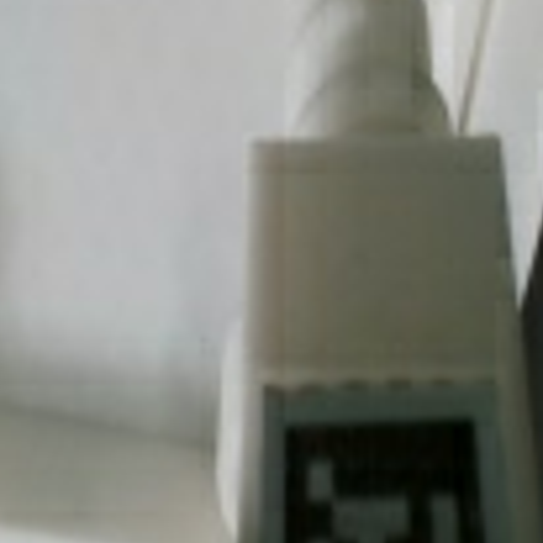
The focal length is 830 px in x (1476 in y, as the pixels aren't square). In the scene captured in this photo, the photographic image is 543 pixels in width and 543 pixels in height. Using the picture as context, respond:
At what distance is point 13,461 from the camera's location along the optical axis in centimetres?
22.2

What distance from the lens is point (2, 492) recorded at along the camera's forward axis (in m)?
0.216

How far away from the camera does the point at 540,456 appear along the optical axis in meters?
0.242

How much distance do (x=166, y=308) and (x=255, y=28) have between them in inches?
2.01

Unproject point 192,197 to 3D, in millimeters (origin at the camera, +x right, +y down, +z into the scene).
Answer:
(-20, -10, 210)

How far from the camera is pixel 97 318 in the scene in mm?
222

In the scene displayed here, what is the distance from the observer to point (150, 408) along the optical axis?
0.232 m

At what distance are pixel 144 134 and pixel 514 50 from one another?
0.088 m

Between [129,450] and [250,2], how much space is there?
80mm

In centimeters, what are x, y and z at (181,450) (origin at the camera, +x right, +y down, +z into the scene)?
(-2.5, 2.8, 23.4)

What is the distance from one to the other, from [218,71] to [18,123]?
0.048 metres

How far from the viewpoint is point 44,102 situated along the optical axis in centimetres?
20.1

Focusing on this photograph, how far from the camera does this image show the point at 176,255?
21.6cm

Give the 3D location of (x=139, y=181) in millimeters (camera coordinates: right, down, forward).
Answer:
(-32, -12, 209)

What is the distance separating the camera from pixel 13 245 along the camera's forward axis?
0.214 meters

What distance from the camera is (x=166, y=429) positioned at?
9.20 inches
